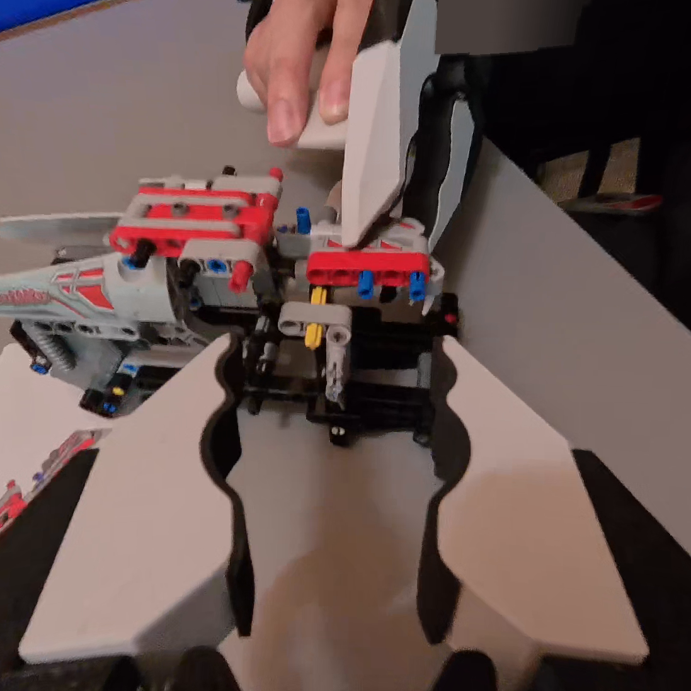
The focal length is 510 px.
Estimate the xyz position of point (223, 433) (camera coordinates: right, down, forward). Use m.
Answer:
(-0.025, 0.018, 0.101)

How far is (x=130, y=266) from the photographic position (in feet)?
0.516

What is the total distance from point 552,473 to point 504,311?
0.160 metres

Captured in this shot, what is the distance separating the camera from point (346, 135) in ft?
0.567

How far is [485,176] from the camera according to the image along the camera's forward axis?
299mm

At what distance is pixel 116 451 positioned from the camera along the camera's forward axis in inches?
3.57

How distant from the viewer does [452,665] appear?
5.7 cm

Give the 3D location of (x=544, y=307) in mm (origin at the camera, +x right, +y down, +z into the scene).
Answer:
(91, -16, 236)

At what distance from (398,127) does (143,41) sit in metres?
0.408

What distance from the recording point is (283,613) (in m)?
0.168

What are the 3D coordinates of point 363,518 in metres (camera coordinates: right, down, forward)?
(0.007, 0.066, 0.185)

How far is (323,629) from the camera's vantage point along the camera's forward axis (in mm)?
163

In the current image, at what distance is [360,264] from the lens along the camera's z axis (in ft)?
0.538

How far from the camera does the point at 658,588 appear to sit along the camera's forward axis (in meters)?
0.067
